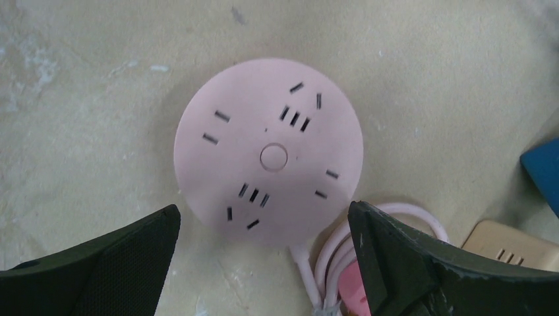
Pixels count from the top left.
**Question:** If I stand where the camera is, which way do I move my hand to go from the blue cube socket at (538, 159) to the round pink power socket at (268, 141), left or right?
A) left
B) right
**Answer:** A

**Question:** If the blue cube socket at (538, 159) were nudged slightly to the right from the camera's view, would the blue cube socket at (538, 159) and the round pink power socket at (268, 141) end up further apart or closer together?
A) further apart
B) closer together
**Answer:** A

